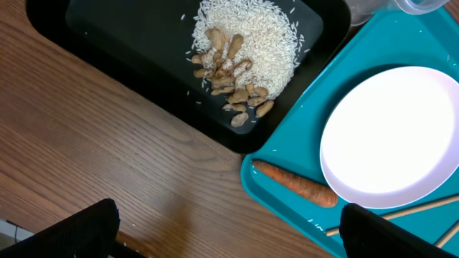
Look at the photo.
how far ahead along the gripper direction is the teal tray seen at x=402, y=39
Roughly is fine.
About 22 cm

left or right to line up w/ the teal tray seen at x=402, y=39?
Right

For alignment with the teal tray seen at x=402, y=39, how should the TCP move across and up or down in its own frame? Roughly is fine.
Right by 20 cm, up by 5 cm

